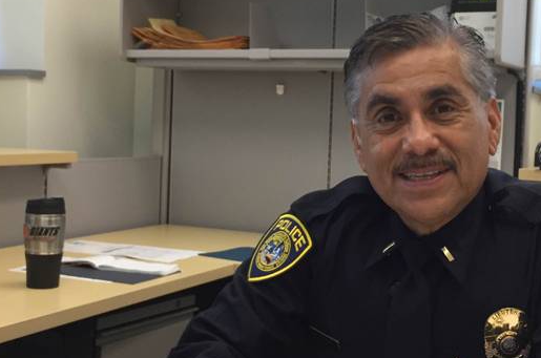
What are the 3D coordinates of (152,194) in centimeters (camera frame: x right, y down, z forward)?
(-45, 6, 330)

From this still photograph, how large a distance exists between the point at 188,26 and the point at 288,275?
2.10 m

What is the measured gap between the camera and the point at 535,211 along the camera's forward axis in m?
1.24

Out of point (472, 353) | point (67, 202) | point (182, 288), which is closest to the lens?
point (472, 353)

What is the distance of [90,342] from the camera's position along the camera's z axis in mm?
2018

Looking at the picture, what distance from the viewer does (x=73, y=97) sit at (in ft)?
10.2

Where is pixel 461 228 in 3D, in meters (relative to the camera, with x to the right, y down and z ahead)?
(0.27, 0.07, 1.25)

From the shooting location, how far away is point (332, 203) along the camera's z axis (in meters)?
1.40

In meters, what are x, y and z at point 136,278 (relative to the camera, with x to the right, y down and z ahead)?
(-0.33, 0.25, 2.17)

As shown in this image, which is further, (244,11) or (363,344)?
(244,11)

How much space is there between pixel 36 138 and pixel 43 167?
0.25 meters

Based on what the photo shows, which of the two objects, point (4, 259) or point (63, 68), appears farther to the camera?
point (63, 68)

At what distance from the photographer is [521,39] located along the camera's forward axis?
8.66ft

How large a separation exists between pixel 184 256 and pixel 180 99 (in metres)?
0.93

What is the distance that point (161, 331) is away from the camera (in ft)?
7.38

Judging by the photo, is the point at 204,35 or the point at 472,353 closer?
the point at 472,353

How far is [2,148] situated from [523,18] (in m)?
1.70

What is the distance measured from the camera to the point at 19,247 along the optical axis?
2.62 metres

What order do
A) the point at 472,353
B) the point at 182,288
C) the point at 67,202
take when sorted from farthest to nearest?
the point at 67,202, the point at 182,288, the point at 472,353

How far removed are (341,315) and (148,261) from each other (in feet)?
3.91

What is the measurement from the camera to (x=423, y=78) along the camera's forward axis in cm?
123

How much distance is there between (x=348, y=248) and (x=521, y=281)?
264 mm

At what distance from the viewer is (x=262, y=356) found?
4.36ft
